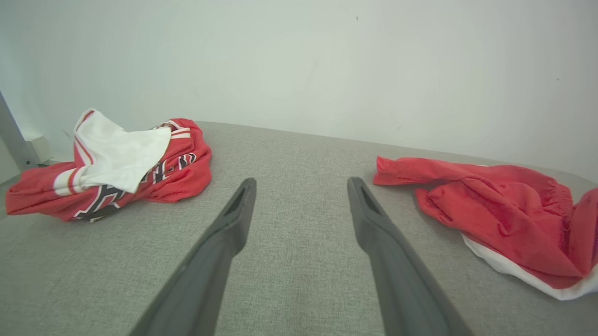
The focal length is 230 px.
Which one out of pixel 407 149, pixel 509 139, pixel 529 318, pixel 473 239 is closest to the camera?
pixel 529 318

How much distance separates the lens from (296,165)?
35.1cm

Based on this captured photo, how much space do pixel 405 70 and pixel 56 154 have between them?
1.176m

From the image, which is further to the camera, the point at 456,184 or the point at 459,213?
the point at 456,184

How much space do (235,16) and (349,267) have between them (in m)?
0.618

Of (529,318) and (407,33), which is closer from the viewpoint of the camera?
(529,318)

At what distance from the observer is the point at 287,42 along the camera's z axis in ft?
1.846

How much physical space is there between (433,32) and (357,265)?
60.6 cm

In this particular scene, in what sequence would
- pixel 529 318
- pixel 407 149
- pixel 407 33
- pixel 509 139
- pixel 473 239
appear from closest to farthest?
pixel 529 318, pixel 473 239, pixel 407 149, pixel 407 33, pixel 509 139

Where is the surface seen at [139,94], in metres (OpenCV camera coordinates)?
(-0.472, -0.245, 0.640)

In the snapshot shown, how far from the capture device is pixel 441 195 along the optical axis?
10.60 inches

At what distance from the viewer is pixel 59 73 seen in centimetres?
61.6

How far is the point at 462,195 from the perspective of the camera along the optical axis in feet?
0.868

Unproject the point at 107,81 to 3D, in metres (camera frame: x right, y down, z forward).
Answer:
(-0.562, -0.282, 0.625)

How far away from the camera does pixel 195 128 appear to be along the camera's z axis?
0.385m

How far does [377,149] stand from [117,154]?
0.414 metres

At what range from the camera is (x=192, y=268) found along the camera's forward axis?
63mm

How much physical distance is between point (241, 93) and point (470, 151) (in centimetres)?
71.0

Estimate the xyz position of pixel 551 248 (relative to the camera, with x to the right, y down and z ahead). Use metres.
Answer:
(0.245, 0.070, 0.207)

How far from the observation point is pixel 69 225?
0.730 ft

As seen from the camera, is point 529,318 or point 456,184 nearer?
point 529,318

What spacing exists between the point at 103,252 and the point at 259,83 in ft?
1.746

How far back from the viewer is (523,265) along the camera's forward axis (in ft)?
0.721
